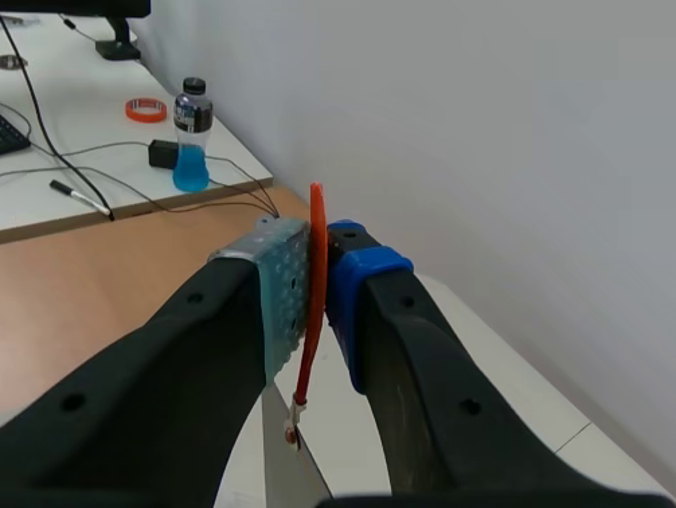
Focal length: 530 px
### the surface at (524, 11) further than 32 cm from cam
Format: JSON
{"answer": true}

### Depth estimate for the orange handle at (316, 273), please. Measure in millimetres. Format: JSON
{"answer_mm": 125}

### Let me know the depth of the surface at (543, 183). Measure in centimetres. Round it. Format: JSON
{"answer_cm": 67}

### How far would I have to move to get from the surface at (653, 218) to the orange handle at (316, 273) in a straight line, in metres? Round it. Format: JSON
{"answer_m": 0.57}

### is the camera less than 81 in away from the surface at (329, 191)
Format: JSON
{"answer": true}

